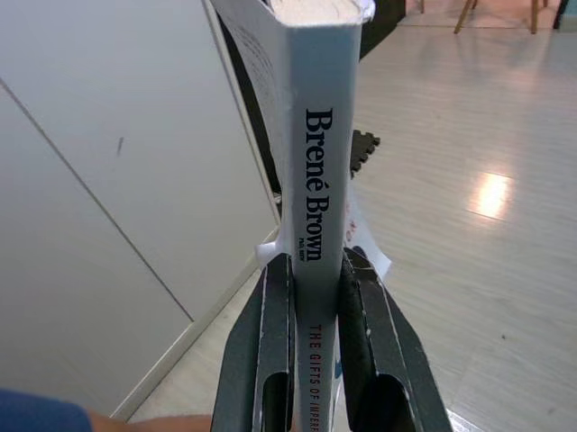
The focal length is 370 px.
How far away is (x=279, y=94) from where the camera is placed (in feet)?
0.21

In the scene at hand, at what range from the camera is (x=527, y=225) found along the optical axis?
3.345 feet

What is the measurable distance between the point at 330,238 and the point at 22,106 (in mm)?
603

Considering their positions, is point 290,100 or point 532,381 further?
point 532,381

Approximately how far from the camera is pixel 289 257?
95 mm

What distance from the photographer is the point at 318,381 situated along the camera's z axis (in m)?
0.12

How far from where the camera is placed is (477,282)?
918mm

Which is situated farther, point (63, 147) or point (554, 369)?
point (554, 369)

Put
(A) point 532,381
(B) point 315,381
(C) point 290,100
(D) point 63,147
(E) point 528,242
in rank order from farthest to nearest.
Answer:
(E) point 528,242, (A) point 532,381, (D) point 63,147, (B) point 315,381, (C) point 290,100

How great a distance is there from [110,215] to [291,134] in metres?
0.70

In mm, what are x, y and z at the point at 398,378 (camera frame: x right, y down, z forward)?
(18, 28, 65)

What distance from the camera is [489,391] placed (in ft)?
2.46

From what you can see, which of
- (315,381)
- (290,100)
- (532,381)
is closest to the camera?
(290,100)

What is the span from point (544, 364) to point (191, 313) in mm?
784

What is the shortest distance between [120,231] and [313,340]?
26.92 inches

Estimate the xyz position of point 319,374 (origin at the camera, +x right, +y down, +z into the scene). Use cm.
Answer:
(0.8, 4.9, 11.6)

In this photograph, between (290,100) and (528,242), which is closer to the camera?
(290,100)

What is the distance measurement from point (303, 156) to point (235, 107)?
0.79m

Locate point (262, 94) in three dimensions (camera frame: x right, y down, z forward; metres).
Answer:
(-0.008, -0.035, 0.103)

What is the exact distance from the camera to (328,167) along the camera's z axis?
69 millimetres

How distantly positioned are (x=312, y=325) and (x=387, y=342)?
0.03m

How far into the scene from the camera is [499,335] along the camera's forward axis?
0.82m

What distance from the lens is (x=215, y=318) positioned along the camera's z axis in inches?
38.82
